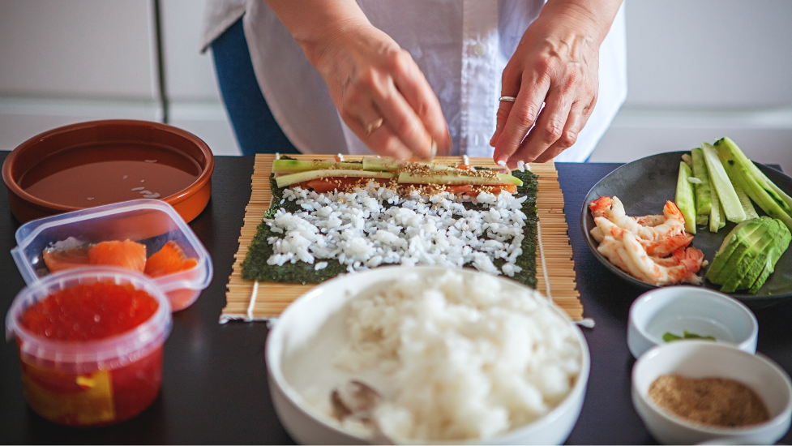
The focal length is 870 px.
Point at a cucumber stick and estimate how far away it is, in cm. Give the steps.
Location: (459, 180)
Opposite edges: (399, 178), (522, 182)
Size in pixels = √((522 − 399)² + (182 − 178)²) = 123 px
Actual size ≈ 10.5 cm
Depth = focal length × actual size ÷ size in pixels = 870 × 10.5 ÷ 123 = 74.3 cm
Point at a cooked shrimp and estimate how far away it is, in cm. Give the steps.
Location: (646, 242)
Opposite edges: (588, 207), (699, 269)
Size in pixels = √((699 − 588)² + (269 − 207)²) = 127 px
Actual size ≈ 9.2 cm
Depth = focal length × actual size ÷ size in pixels = 870 × 9.2 ÷ 127 = 63.0 cm
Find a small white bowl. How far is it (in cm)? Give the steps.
Location: (690, 317)
Opposite edges: (630, 317), (755, 319)
Size in pixels = √((755 − 630)² + (319 − 317)²) = 125 px
Actual size ≈ 7.8 cm
Depth = focal length × actual size ÷ size in pixels = 870 × 7.8 ÷ 125 = 54.3 cm
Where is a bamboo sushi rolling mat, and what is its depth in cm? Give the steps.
Location: (283, 295)
Opposite edges: (234, 259), (567, 237)
Size in pixels = √((567 − 234)² + (259 − 237)²) = 334 px
Actual size ≈ 24.6 cm
Depth = focal length × actual size ÷ size in pixels = 870 × 24.6 ÷ 334 = 64.1 cm
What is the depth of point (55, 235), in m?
0.610
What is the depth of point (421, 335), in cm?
48.3
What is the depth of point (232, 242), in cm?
66.7
